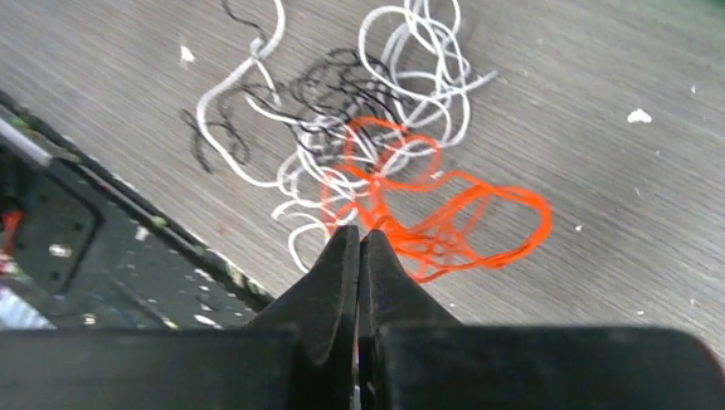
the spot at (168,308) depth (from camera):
364 mm.
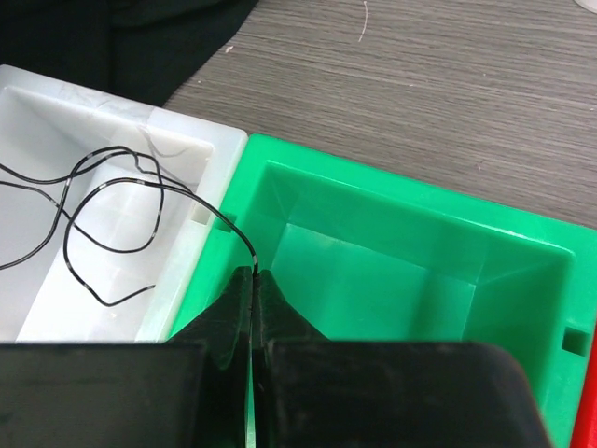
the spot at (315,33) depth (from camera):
250 mm.
